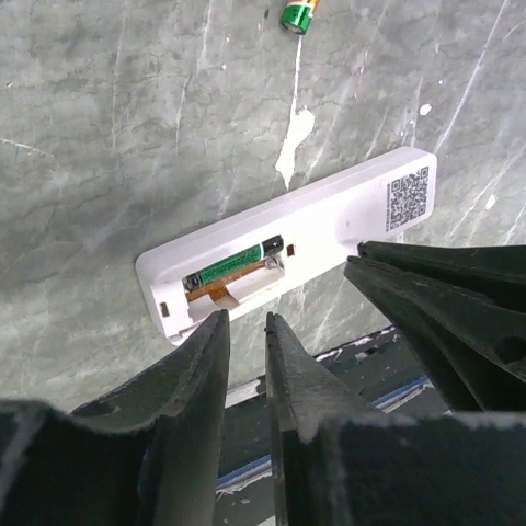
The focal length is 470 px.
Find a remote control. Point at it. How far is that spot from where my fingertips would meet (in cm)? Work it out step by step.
Where the fingertips would meet: pixel (246, 321), depth ≈ 14.9 cm
Remote control: pixel (330, 219), depth ≈ 20.2 cm
Forward = object depth − fingertip depth = 20.2 − 14.9 = 5.3 cm
Right of the fingertips ≈ 3.3 cm
Down from the fingertips ≈ -3.7 cm
Straight-line distance = √(forward² + right² + down²) = √(5.3² + 3.3² + (-3.7)²) = 7.3 cm
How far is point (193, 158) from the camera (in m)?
0.177
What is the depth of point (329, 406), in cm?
7.7
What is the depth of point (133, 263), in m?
0.181
